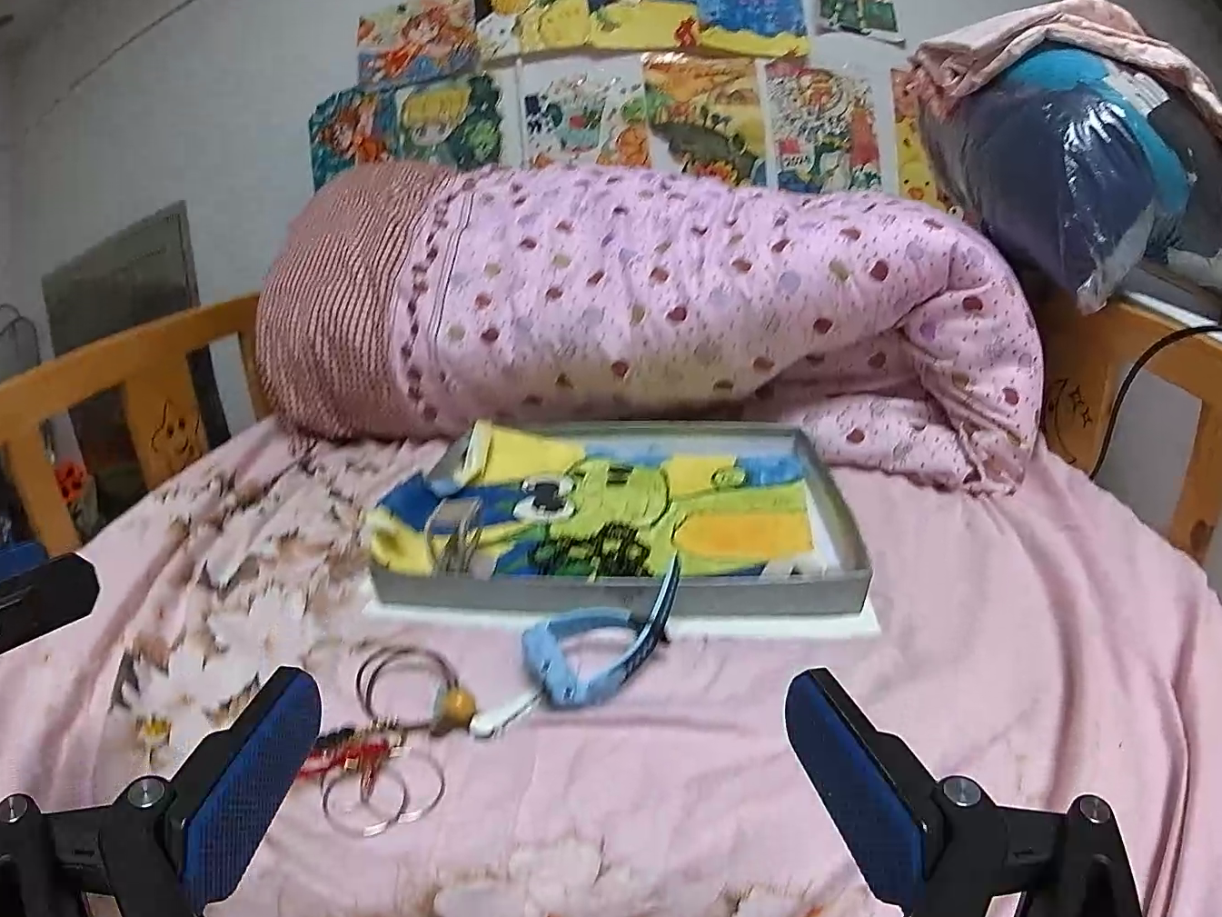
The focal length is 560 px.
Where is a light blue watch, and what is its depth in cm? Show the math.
Pixel: (544, 657)
Opposite edges: (535, 680), (670, 612)
Size in pixels = √((670 - 535)² + (680 - 612)²) = 151 px
True size ≈ 8.3 cm
Depth = focal length × true size / size in pixels = 560 × 8.3 / 151 = 30.8 cm
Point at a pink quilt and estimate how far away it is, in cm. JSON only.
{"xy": [423, 304], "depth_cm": 56.8}
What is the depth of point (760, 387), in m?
0.555
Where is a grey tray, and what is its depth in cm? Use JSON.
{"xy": [832, 592], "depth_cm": 32.1}
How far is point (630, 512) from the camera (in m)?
0.472
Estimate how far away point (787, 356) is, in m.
0.470
